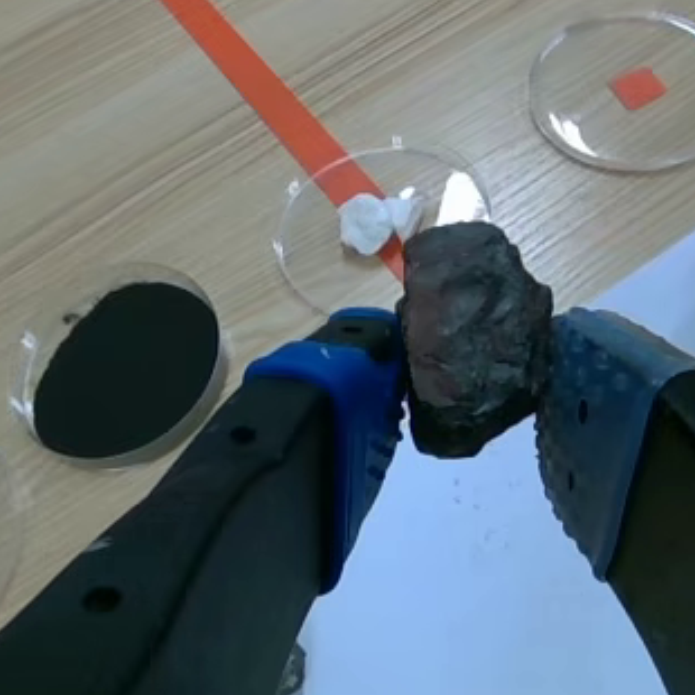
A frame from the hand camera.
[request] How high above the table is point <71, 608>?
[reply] 22.5cm
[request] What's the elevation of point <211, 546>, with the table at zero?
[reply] 21.7cm
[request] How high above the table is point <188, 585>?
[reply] 22.1cm
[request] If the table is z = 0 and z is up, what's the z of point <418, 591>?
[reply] 0.0cm
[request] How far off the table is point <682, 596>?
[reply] 18.3cm
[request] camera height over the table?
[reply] 29.9cm
